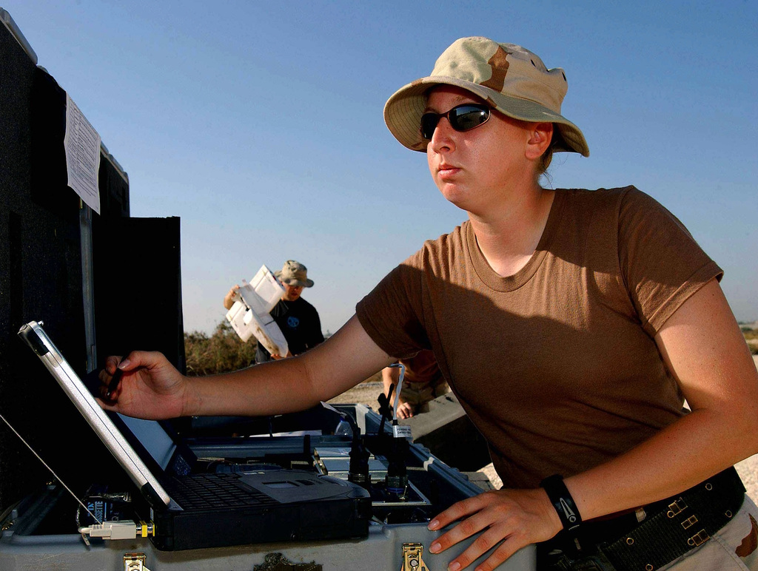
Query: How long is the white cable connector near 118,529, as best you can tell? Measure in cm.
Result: ~7.8 cm
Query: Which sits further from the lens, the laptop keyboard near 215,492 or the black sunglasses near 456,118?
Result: the black sunglasses
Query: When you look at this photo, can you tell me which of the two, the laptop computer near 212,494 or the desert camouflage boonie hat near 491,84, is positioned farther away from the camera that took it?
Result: the desert camouflage boonie hat
